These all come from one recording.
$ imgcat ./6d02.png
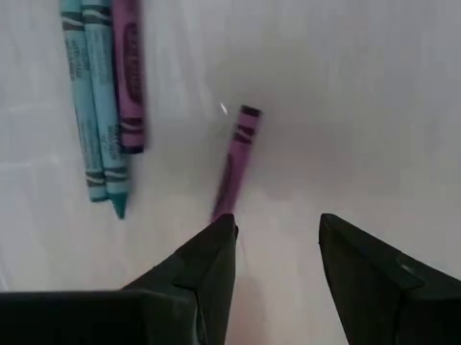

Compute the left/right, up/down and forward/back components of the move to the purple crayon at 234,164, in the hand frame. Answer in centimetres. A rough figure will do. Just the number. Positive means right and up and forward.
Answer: [-2, 1, 3]
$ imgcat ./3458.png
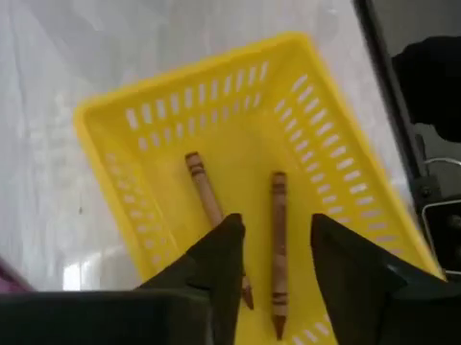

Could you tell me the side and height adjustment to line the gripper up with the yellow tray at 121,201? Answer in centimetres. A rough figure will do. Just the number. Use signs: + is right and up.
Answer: [-6, 0]
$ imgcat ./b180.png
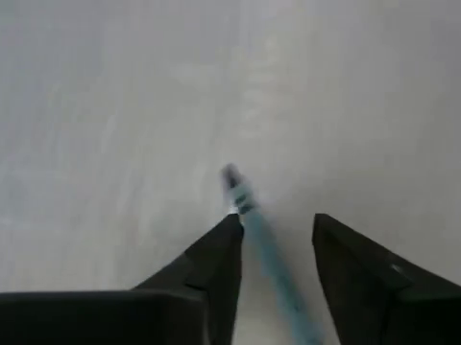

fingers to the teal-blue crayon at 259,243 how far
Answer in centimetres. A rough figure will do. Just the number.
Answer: 1
